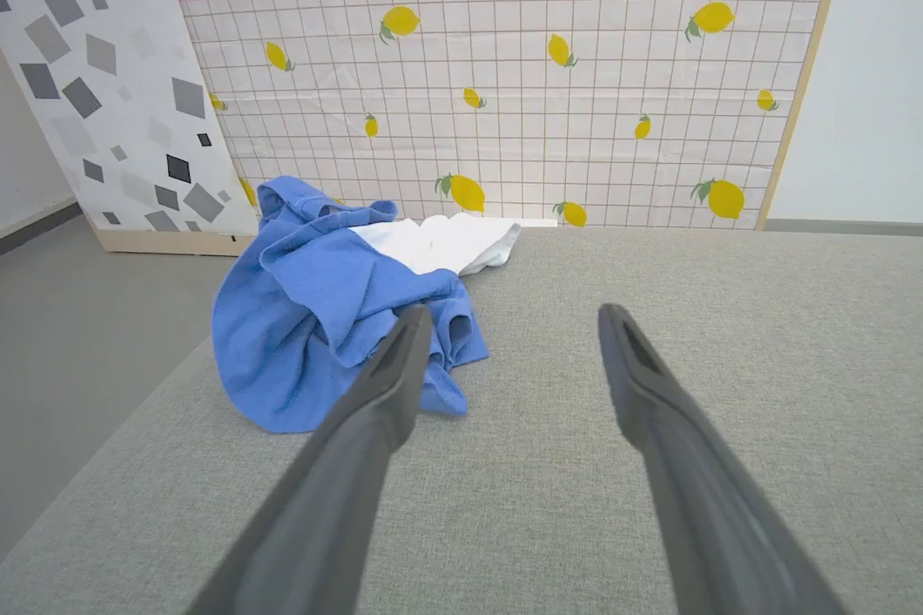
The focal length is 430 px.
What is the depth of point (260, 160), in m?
0.99
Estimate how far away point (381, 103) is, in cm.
89.4
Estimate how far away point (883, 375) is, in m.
0.27
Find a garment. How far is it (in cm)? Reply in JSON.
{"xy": [330, 296], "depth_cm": 27.2}
